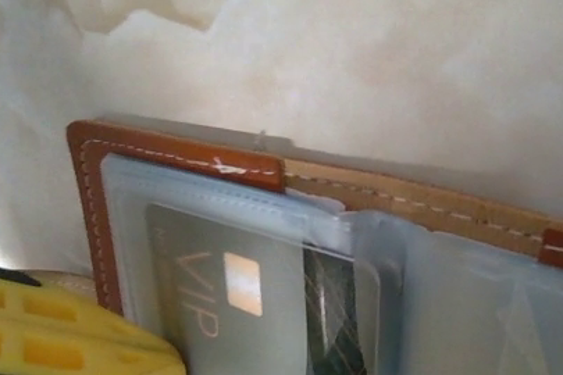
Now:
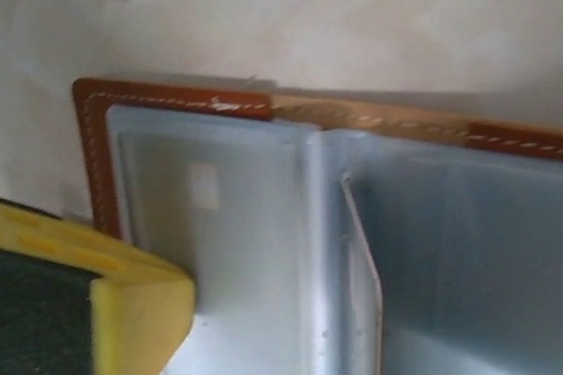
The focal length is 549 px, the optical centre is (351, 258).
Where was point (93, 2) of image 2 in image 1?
[73, 33]
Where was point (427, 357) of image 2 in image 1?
out of view
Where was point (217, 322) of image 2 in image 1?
out of view
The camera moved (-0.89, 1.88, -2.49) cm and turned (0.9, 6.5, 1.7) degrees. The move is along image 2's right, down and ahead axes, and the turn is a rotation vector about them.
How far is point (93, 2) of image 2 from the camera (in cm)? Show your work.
Match in image 1: (73, 33)
Lens distortion: small
With the camera's turn undone = (73, 33) rotated by (-0.9, -6.5, -1.7) degrees = (-15, 38)
Parallax in x = -15 - 93 = -108 px
Pixels from centre = -15 - 351 = -366 px
Depth = (focal length * move right - pixels from centre * move ahead) / parallax = (549 * (-0.89) - (-366) * (-2.49)) / (-108) = (-488.61 - 911.34) / (-108) = -1399.95 / (-108) = 13.0 cm
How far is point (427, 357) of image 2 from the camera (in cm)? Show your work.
Match in image 1: out of view, so can't triangulate
Depth ~ 12.3 cm
